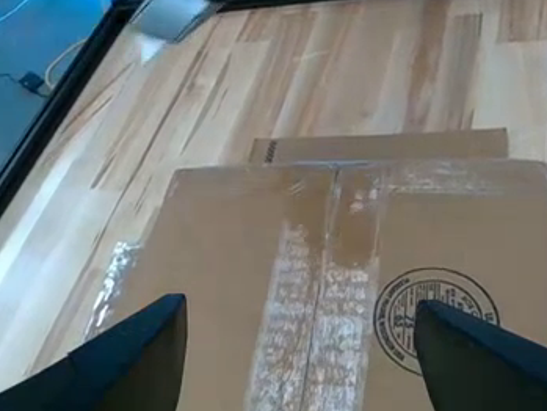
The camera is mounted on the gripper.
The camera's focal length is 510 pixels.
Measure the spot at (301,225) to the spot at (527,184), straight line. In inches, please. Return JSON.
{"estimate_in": 4.6}
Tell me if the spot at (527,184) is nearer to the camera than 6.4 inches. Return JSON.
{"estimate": false}
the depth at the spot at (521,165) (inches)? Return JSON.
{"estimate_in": 10.8}
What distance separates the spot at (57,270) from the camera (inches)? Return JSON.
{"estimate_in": 17.4}
